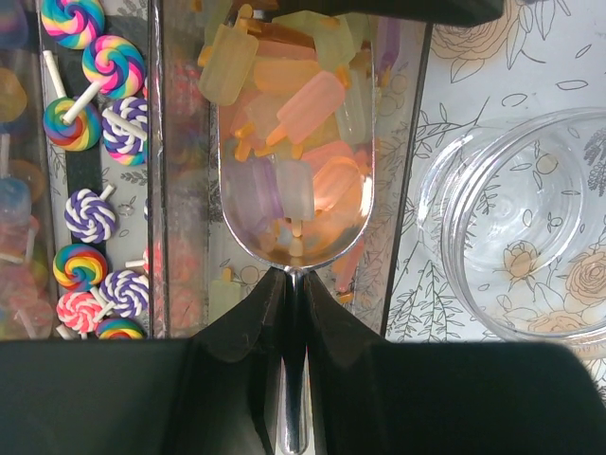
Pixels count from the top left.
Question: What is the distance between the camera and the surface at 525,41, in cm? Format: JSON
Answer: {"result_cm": 15.7}

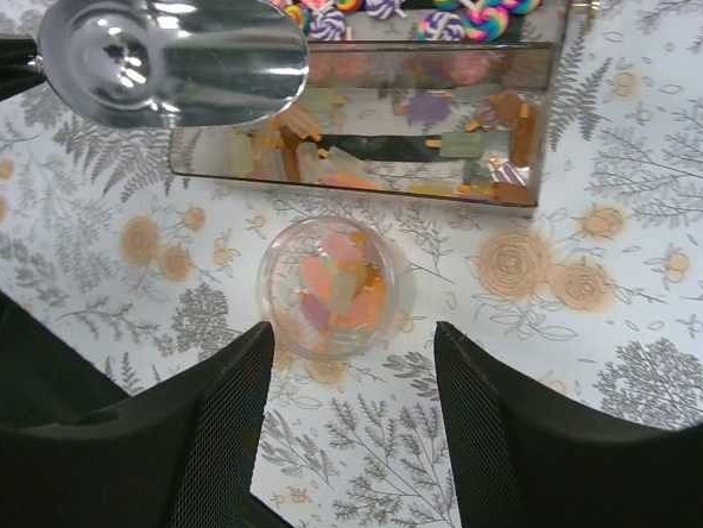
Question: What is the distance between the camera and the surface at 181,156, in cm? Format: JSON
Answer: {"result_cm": 37.1}

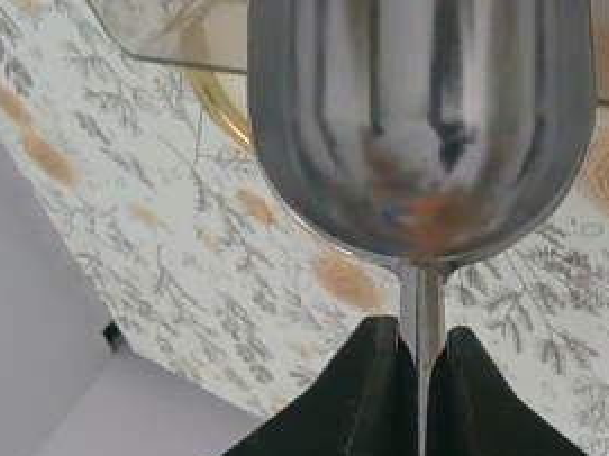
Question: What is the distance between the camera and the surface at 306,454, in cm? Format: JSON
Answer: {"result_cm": 8.6}

